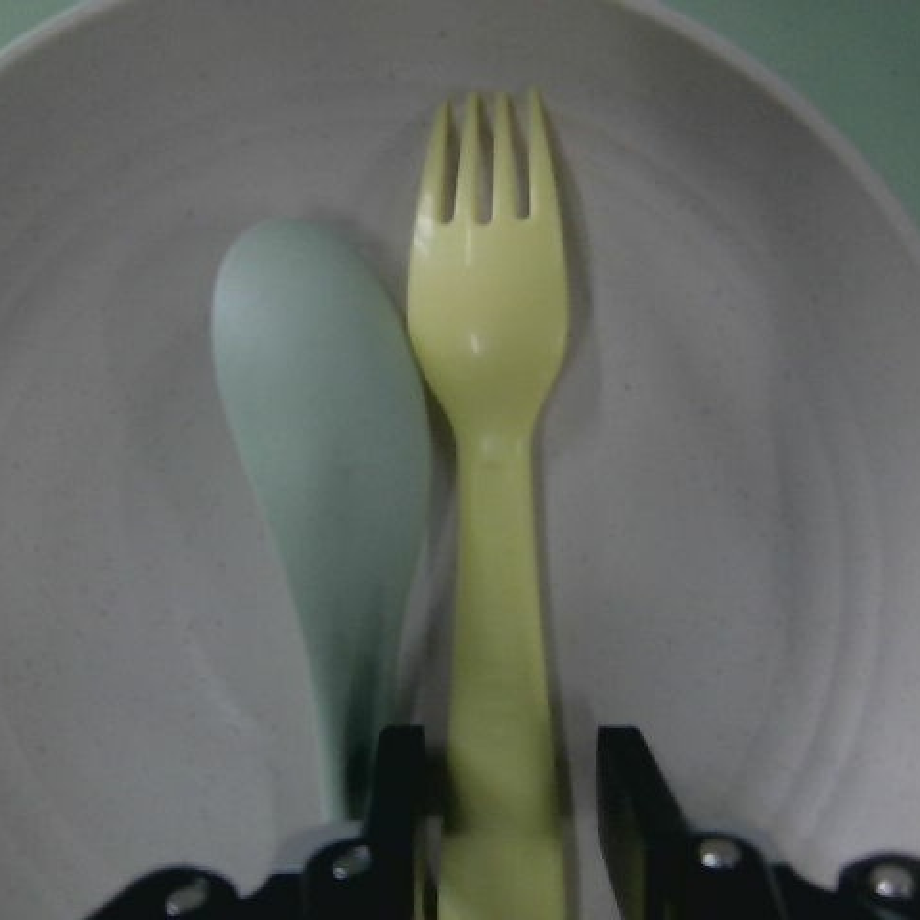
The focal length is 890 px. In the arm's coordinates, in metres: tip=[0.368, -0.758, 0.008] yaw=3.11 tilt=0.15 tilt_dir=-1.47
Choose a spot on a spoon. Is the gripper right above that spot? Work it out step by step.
Spoon: pixel (315, 365)
Where the gripper would land: (511, 783)
Gap right in the picture ≈ -0.031 m
Gap up in the picture ≈ 0.074 m
Picture right, in the arm's axes = (cos(yaw), sin(yaw)) = (cos(3.11), sin(3.11)) = (-1.000, 0.032)
Picture up, in the arm's axes = (-sin(yaw), cos(yaw)) = (-0.032, -1.000)
Move = gap right × picture right + gap up × picture up = -0.031 × (-1.000, 0.032) + 0.074 × (-0.032, -1.000) = (0.029, -0.075) m
New position = tip + move = (0.368, -0.758) + (0.029, -0.075) = (0.397, -0.833) m
Distance to move = √(0.029² + (-0.075)²) = 0.080 m
Lined up (within 0.02 m)? 0.080 ≥ 0.02, so no
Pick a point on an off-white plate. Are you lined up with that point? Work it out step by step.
Off-white plate: pixel (68, 679)
Where the gripper would land: (511, 783)
Gap right in the picture ≈ -0.079 m
Gap up in the picture ≈ 0.021 m
Picture right, in the arm's axes = (cos(yaw), sin(yaw)) = (cos(3.11), sin(3.11)) = (-1.000, 0.032)
Picture up, in the arm's axes = (-sin(yaw), cos(yaw)) = (-0.032, -1.000)
Move = gap right × picture right + gap up × picture up = -0.079 × (-1.000, 0.032) + 0.021 × (-0.032, -1.000) = (0.078, -0.024) m
New position = tip + move = (0.368, -0.758) + (0.078, -0.024) = (0.446, -0.782) m
Distance to move = √(0.078² + (-0.024)²) = 0.082 m
Lined up (within 0.02 m)? 0.082 ≥ 0.02, so no
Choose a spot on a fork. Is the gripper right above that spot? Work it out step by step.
Fork: pixel (489, 278)
Where the gripper would land: (511, 783)
Gap right in the picture ≈ -0.002 m
Gap up in the picture ≈ 0.088 m
Picture right, in the arm's axes = (cos(yaw), sin(yaw)) = (cos(3.11), sin(3.11)) = (-1.000, 0.032)
Picture up, in the arm's axes = (-sin(yaw), cos(yaw)) = (-0.032, -1.000)
Move = gap right × picture right + gap up × picture up = -0.002 × (-1.000, 0.032) + 0.088 × (-0.032, -1.000) = (-0.001, -0.088) m
New position = tip + move = (0.368, -0.758) + (-0.001, -0.088) = (0.367, -0.846) m
Distance to move = √((-0.001)² + (-0.088)²) = 0.088 m
Lined up (within 0.02 m)? 0.088 ≥ 0.02, so no
